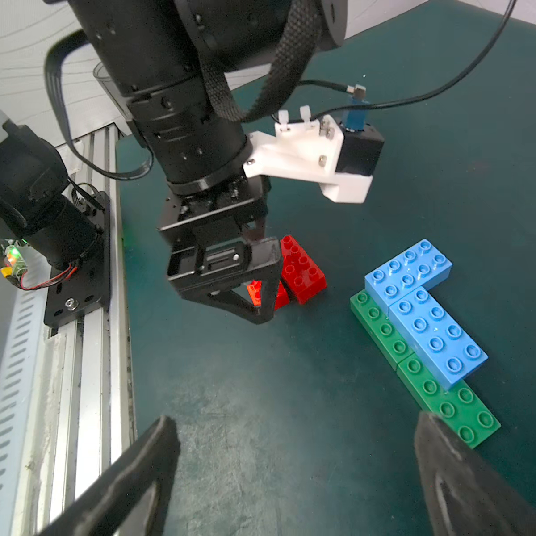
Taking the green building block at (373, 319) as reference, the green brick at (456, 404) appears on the right side in the photo.
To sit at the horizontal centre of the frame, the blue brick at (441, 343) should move left.
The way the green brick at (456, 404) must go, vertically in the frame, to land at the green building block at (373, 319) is up.
